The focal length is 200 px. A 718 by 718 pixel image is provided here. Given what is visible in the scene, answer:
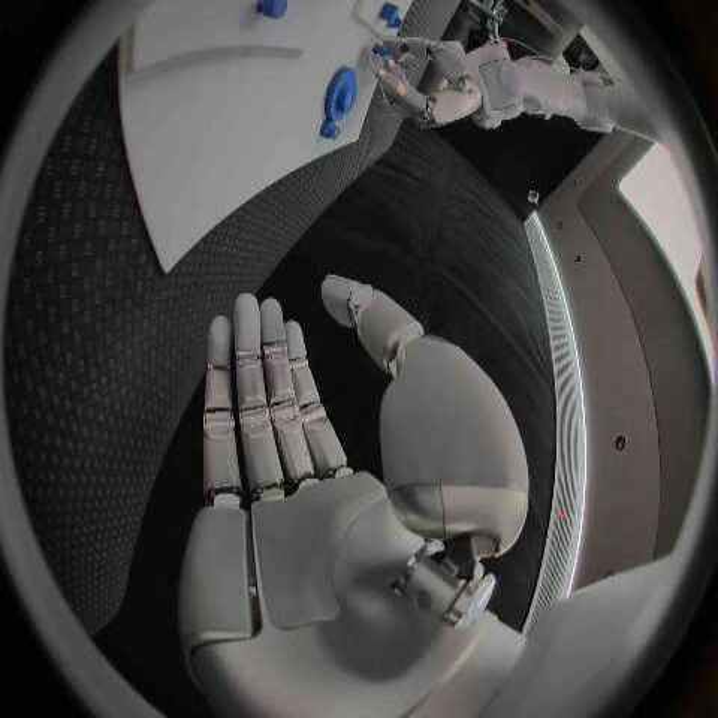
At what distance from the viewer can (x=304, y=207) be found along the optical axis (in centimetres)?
29.8

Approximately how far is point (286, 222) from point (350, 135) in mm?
179

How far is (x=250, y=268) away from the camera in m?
0.245

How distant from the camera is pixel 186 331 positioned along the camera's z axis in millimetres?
170

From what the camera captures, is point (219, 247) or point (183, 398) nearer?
point (219, 247)

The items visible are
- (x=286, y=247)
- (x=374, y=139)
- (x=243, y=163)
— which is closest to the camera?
(x=243, y=163)

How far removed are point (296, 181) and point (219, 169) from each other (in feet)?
0.490

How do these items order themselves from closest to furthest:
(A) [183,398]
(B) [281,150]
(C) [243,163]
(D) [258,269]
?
1. (C) [243,163]
2. (B) [281,150]
3. (A) [183,398]
4. (D) [258,269]

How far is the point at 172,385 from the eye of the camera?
0.175 m

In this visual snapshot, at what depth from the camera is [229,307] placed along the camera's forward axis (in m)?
0.239

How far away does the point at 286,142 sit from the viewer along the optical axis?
161 millimetres

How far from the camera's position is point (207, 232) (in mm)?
140

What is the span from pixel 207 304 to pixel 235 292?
0.053 meters

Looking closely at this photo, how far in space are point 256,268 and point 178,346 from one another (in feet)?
0.459

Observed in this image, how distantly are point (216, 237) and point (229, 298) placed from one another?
0.084m

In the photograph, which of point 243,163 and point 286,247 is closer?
point 243,163

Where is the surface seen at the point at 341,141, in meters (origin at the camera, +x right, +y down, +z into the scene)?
(-0.019, -0.290, 0.265)

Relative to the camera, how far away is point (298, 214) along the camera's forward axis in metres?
0.295

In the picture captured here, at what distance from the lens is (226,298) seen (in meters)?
0.222

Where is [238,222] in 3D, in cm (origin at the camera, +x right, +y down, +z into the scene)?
(-12.0, -11.5, 17.5)

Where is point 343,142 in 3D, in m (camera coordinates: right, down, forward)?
(-0.017, -0.295, 0.273)

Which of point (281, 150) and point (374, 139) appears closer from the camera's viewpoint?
point (281, 150)

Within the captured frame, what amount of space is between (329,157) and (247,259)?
0.198 m
